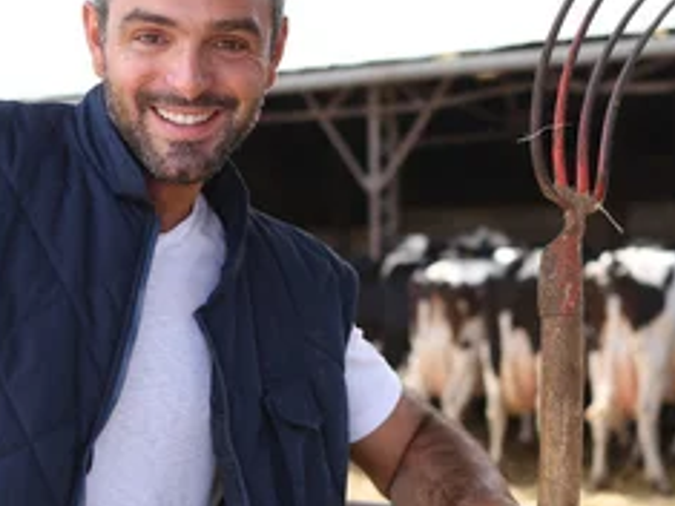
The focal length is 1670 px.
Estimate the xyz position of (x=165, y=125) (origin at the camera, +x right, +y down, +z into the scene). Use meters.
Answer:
(-0.18, -0.13, 1.76)

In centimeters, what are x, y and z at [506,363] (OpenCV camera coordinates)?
(136, 89, 1335)

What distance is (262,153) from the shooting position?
2356 cm

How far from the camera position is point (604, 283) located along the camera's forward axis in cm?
1261

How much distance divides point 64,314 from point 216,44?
1.08 feet

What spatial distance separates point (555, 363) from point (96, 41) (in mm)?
618

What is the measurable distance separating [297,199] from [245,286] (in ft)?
75.7

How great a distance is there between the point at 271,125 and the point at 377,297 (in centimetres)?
606

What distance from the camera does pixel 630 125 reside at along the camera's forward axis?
2192cm

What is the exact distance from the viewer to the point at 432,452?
195 centimetres

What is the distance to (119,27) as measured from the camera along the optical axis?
1.77 m

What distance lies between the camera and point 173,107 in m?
1.76

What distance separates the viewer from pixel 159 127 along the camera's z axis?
1.76m

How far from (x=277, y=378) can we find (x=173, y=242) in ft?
0.63

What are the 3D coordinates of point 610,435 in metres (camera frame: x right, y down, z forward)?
(2.28, 1.53, 13.89)

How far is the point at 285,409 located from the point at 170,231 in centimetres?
24

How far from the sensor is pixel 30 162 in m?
1.74

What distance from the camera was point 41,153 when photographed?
176 centimetres
